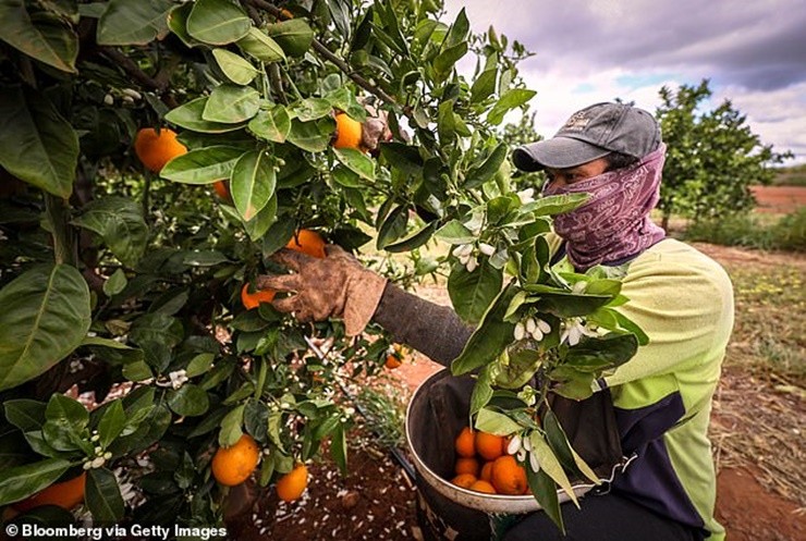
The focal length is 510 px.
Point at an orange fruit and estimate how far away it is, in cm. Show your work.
Pixel: (57, 495)
Endpoints: (15, 508), (84, 486)
Size in the image = sqrt((84 - 15)^2 + (508 - 486)^2) = 72 px
True size: about 8.5 cm
Depth = focal length * true size / size in the image = 510 * 8.5 / 72 = 60.2 cm
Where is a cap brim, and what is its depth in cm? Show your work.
Pixel: (556, 154)
Endpoints: (512, 158), (609, 150)
Size in the image = sqrt((609 - 512)^2 + (158 - 150)^2) = 97 px
True size: about 17.0 cm
Depth = focal length * true size / size in the image = 510 * 17.0 / 97 = 89.4 cm
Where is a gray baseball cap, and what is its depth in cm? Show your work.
Pixel: (593, 138)
Endpoints: (512, 159), (656, 121)
Size in the image = sqrt((656 - 512)^2 + (159 - 121)^2) = 149 px
True size: about 26.0 cm
Depth = focal length * true size / size in the image = 510 * 26.0 / 149 = 89.0 cm
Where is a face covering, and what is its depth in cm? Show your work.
Pixel: (612, 213)
Endpoints: (569, 257), (664, 157)
Size in the image = sqrt((664 - 569)^2 + (257 - 157)^2) = 138 px
True size: about 24.1 cm
Depth = focal length * true size / size in the image = 510 * 24.1 / 138 = 89.1 cm
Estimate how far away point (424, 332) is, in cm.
78.8
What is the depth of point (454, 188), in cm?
47.0
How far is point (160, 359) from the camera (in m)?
0.618
